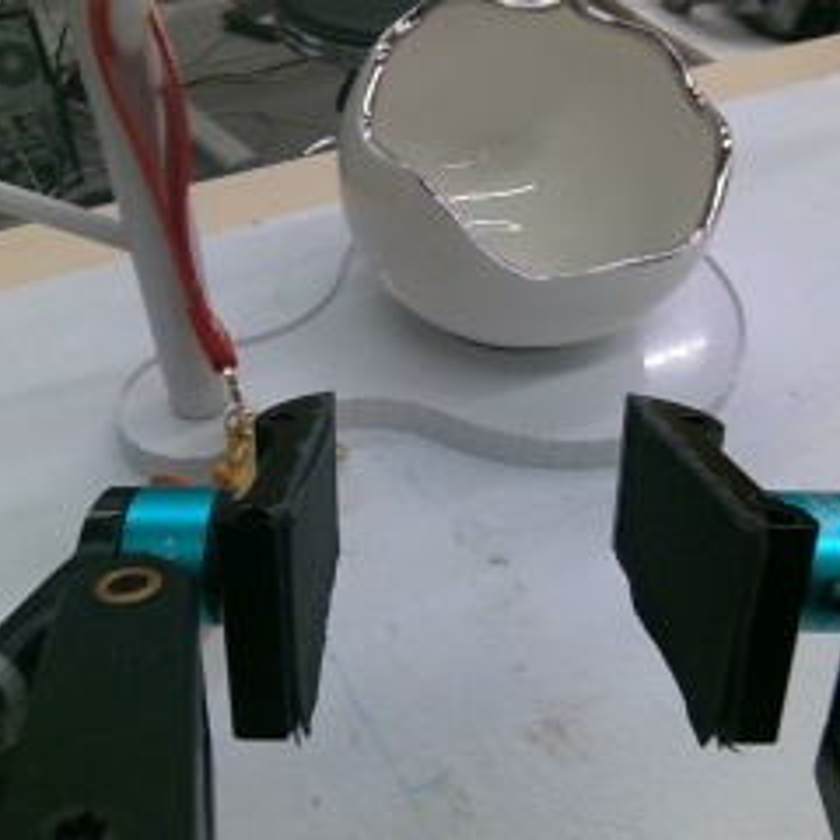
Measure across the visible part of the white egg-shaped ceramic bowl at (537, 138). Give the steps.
Actual size ≈ 12.9 cm
Edge pixels: (341, 173), (726, 173)
Size in pixels = 726 - 341 = 385 px
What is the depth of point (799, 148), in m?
0.445
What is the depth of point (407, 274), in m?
0.252
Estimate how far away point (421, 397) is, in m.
0.272
